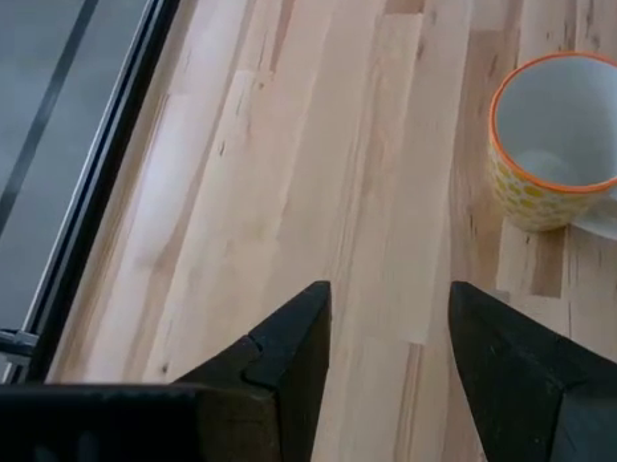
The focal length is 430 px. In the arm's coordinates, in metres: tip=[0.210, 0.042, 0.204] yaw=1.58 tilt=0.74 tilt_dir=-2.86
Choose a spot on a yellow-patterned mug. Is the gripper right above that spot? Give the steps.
Yellow-patterned mug: at (573, 122)
Where the gripper would land: (444, 357)
Gap right in the picture ≈ 0.097 m
Gap up in the picture ≈ 0.143 m
Picture right, in the arm's axes = (cos(yaw), sin(yaw)) = (cos(1.58), sin(1.58)) = (-0.009, 1.000)
Picture up, in the arm's axes = (-sin(yaw), cos(yaw)) = (-1.000, -0.009)
Move = gap right × picture right + gap up × picture up = 0.097 × (-0.009, 1.000) + 0.143 × (-1.000, -0.009) = (-0.144, 0.096) m
Goal = tip + move = (0.210, 0.042) + (-0.144, 0.096) = (0.066, 0.138) m
Length of the move = √((-0.144)² + 0.096²) = 0.173 m
Lined up (within 0.02 m)? 0.173 ≥ 0.02, so no
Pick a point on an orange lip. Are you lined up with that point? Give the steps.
Orange lip: at (597, 187)
Where the gripper would land: (444, 357)
Gap right in the picture ≈ 0.088 m
Gap up in the picture ≈ 0.074 m
Picture right, in the arm's axes = (cos(yaw), sin(yaw)) = (cos(1.58), sin(1.58)) = (-0.009, 1.000)
Picture up, in the arm's axes = (-sin(yaw), cos(yaw)) = (-1.000, -0.009)
Move = gap right × picture right + gap up × picture up = 0.088 × (-0.009, 1.000) + 0.074 × (-1.000, -0.009) = (-0.075, 0.087) m
Goal = tip + move = (0.210, 0.042) + (-0.075, 0.087) = (0.135, 0.129) m
Length of the move = √((-0.075)² + 0.087²) = 0.115 m
Lined up (within 0.02 m)? 0.115 ≥ 0.02, so no
